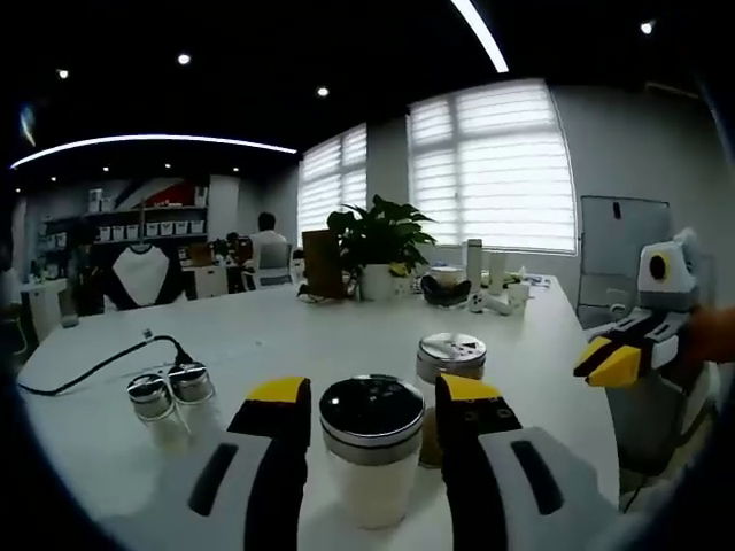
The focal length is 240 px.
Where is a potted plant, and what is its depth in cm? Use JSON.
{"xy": [379, 238], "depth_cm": 80.5}
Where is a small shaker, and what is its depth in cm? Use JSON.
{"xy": [192, 387], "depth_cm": 14.7}
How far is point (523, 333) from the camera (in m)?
0.463
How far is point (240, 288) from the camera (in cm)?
250.2
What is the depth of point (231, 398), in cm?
24.6
